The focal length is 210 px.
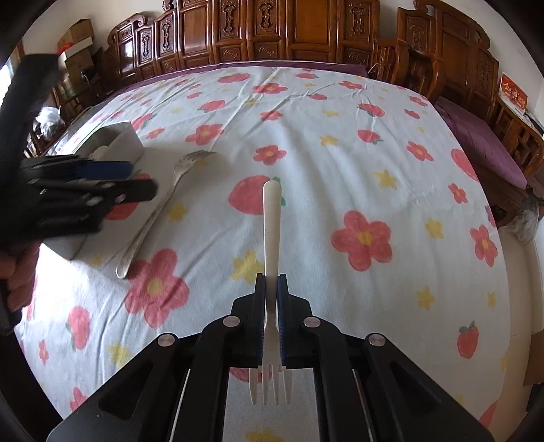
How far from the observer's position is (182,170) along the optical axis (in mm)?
225

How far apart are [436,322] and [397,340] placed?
0.042 meters

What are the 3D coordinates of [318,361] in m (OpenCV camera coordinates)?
(0.016, 0.046, 0.061)

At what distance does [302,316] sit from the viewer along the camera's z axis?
3.38 inches

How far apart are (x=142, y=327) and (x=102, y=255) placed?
0.099 meters

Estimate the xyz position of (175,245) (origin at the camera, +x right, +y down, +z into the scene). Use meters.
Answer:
(-0.085, 0.014, 0.172)

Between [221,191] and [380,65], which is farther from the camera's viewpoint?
[380,65]

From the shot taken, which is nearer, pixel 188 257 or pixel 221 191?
pixel 188 257

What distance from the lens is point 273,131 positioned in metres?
0.251

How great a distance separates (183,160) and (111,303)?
18.0cm

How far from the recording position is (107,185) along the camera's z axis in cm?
10.9

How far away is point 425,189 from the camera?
0.619 ft

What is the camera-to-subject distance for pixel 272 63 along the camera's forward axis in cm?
78.7

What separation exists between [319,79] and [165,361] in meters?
0.511

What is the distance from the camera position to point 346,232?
0.552ft

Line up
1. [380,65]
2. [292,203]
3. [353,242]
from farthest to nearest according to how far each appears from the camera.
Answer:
[380,65]
[292,203]
[353,242]

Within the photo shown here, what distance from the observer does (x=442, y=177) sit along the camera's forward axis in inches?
7.83
